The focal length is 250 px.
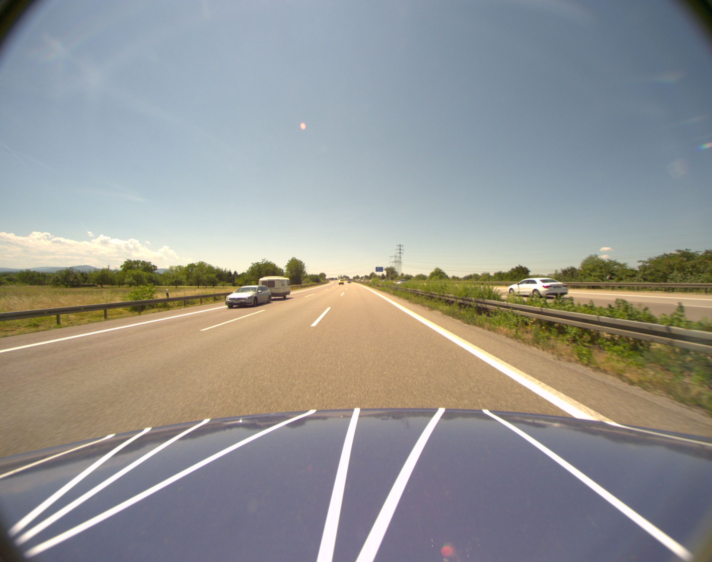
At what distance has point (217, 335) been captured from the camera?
8.21 metres

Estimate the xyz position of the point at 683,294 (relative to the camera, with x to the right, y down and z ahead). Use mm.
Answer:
(22975, 724, 17614)

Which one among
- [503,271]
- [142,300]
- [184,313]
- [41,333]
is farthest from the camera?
[503,271]

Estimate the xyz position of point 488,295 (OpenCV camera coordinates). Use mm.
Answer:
(4899, 451, 9352)

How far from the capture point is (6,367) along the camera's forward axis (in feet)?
18.3

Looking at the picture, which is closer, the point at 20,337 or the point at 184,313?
the point at 20,337

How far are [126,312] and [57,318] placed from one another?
18.6ft

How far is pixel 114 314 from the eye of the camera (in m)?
15.0

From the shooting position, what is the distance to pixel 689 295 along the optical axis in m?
16.9

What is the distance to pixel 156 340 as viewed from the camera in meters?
7.70

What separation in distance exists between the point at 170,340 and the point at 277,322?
3750 mm

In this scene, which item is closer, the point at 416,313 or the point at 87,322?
the point at 416,313

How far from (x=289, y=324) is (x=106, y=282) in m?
99.1

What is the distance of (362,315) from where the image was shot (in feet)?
38.2

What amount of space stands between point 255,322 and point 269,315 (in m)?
2.12

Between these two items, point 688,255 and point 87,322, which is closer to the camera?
point 87,322

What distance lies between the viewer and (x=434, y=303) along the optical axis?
1345 centimetres

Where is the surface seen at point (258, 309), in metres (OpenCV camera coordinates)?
(-6.17, 1.62, 15.55)

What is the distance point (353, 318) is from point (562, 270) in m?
32.8

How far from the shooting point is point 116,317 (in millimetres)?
14302

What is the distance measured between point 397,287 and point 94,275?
95.9 metres

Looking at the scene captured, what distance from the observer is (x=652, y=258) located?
216ft

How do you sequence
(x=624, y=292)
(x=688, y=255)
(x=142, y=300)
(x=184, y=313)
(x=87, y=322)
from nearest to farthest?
1. (x=87, y=322)
2. (x=184, y=313)
3. (x=142, y=300)
4. (x=624, y=292)
5. (x=688, y=255)
